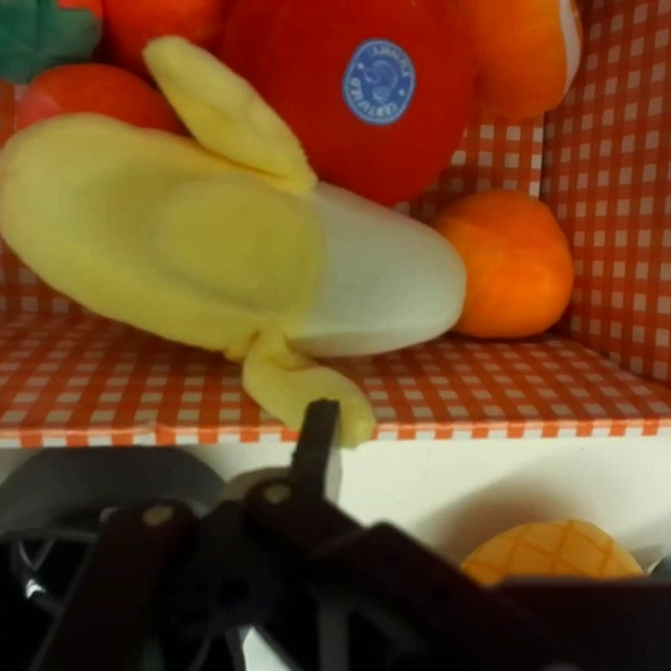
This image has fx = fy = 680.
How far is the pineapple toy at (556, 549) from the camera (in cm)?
30.5
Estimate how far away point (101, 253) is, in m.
0.162
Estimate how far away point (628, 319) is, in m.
0.233
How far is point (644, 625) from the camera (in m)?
0.088
